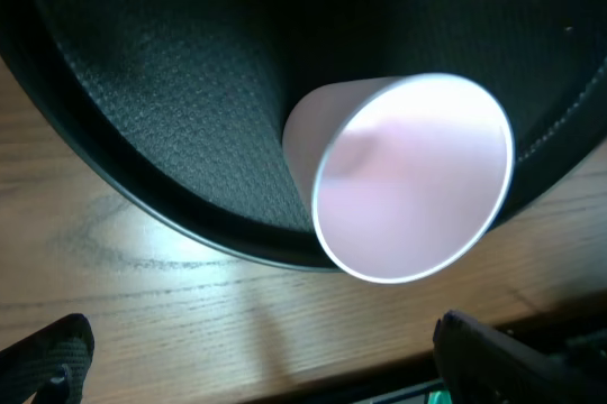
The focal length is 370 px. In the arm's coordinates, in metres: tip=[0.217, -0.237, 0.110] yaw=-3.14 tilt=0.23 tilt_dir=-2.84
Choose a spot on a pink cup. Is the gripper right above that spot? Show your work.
Pink cup: at (398, 141)
Where the gripper would land: (216, 185)
Error right in the picture ≈ 0.089 m
Error up in the picture ≈ 0.028 m
Picture right, in the arm's axes = (cos(yaw), sin(yaw)) = (cos(-3.14), sin(-3.14)) = (-1.000, -0.002)
Picture up, in the arm's axes = (-sin(yaw), cos(yaw)) = (0.002, -1.000)
Move = error right × picture right + error up × picture up = 0.089 × (-1.000, -0.002) + 0.028 × (0.002, -1.000) = (-0.089, -0.028) m
Target = tip + move = (0.217, -0.237) + (-0.089, -0.028) = (0.128, -0.265) m
Length of the move = √((-0.089)² + (-0.028)²) = 0.093 m
Lined up (within 0.02 m)? 0.093 ≥ 0.02, so no
